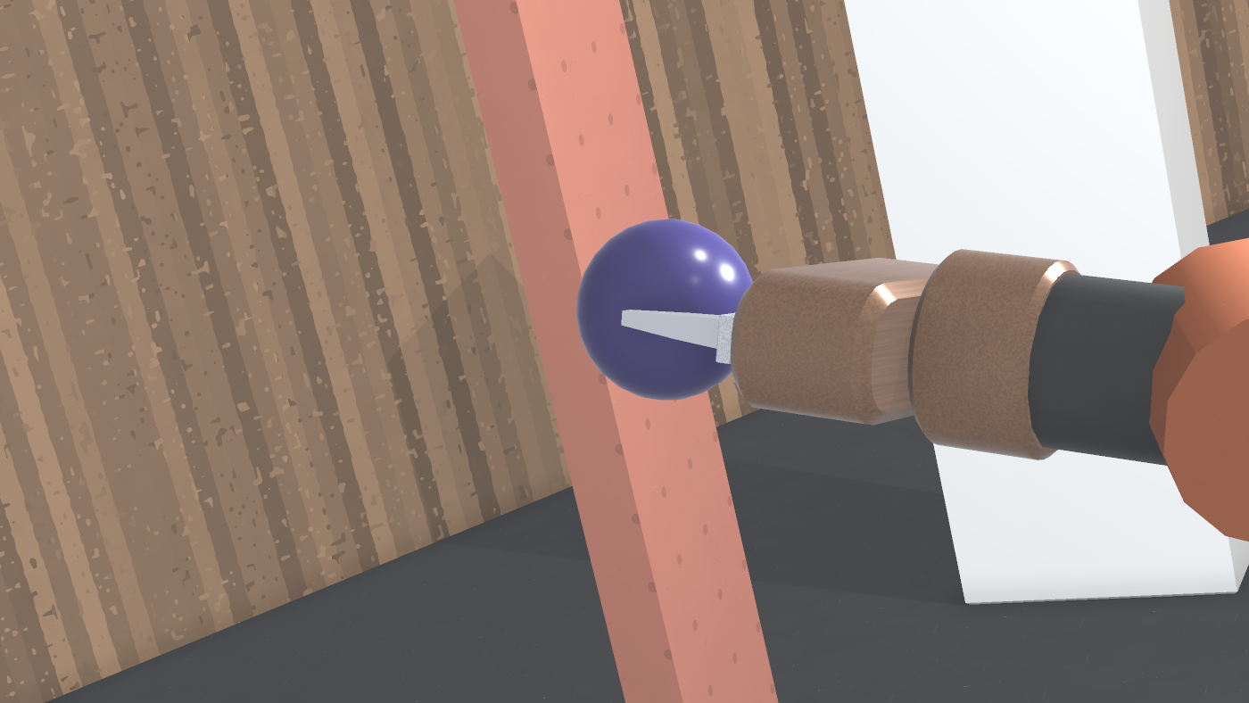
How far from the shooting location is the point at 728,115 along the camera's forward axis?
3.672 meters

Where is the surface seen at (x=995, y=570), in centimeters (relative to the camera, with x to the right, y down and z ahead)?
(41.4, 24.5, 291.8)

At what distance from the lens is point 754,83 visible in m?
3.685

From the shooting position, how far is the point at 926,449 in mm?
3459

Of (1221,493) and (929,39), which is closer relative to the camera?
(1221,493)

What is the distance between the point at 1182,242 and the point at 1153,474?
0.853 feet

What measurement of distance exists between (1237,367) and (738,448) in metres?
2.825

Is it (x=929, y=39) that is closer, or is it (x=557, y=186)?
(x=557, y=186)

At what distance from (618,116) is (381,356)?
1.827 m

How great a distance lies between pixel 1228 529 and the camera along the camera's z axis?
0.823 meters

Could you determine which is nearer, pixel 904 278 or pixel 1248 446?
pixel 1248 446

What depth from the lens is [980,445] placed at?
34.91 inches

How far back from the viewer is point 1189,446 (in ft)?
2.676

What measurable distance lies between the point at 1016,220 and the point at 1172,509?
35.8cm

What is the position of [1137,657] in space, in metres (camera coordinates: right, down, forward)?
(0.535, 0.320, 2.725)

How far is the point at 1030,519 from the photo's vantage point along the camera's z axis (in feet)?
9.445

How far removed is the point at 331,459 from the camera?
3.447 metres

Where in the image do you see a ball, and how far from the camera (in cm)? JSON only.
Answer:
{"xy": [658, 283], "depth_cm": 93.1}
